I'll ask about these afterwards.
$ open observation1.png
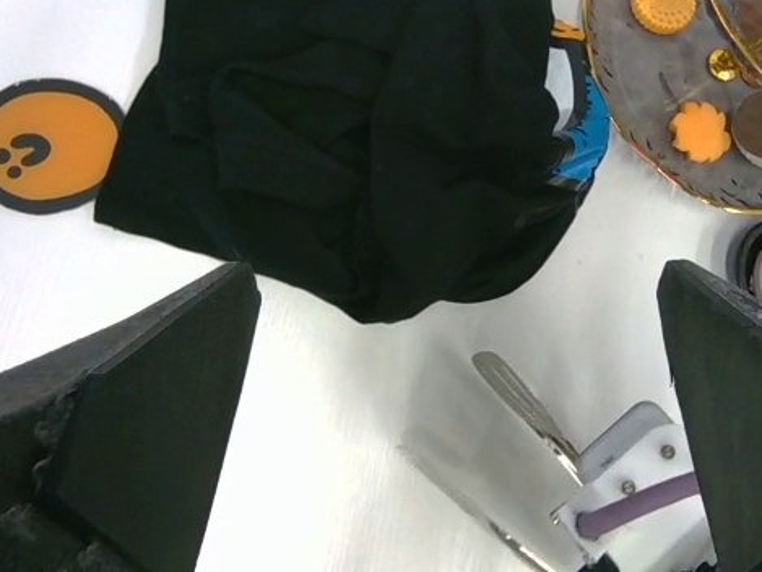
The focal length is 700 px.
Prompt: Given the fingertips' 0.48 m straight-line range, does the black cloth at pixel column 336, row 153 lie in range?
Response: Yes

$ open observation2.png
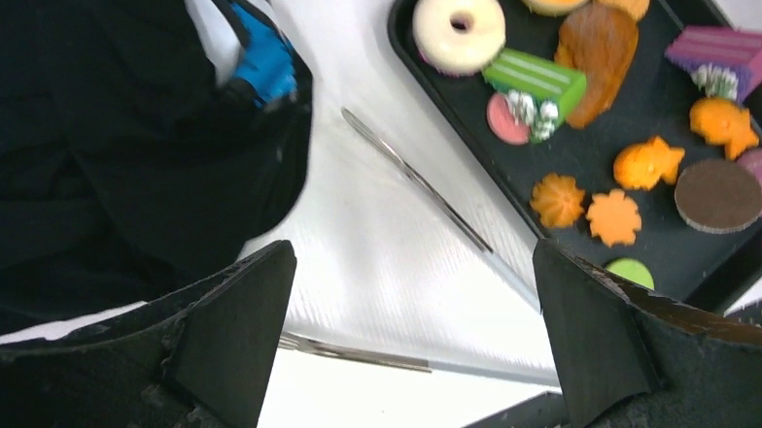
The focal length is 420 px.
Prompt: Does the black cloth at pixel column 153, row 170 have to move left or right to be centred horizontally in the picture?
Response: right

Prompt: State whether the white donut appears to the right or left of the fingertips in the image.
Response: right

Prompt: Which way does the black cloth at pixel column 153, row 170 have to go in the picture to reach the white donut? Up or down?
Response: up

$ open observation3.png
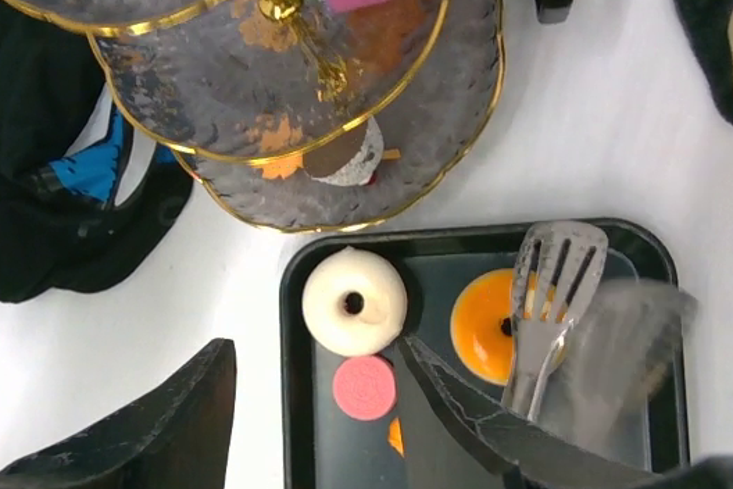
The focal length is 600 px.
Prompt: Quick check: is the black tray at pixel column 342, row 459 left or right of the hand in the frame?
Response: right

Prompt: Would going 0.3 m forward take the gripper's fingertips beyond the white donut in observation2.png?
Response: Yes

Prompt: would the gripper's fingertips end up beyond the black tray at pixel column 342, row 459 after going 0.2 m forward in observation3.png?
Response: Yes

